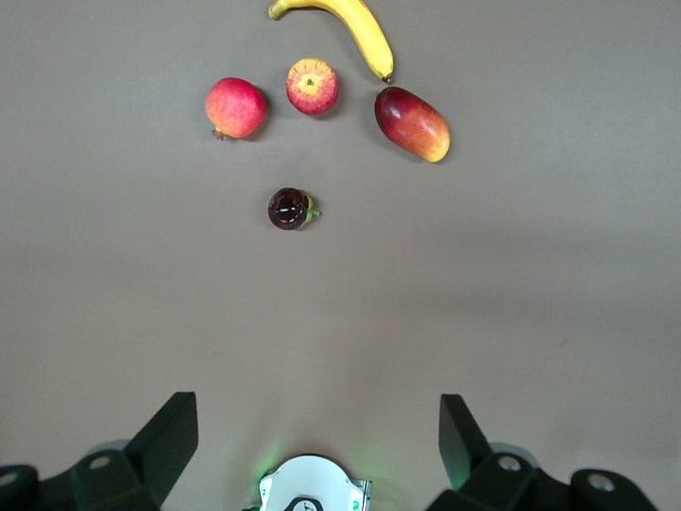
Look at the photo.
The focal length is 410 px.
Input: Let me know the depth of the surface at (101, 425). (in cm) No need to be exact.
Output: 76 cm.
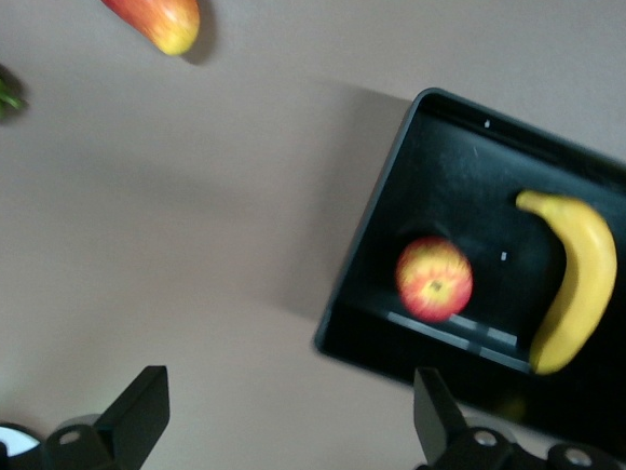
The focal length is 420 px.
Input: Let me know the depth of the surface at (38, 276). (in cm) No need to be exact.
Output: 50 cm.
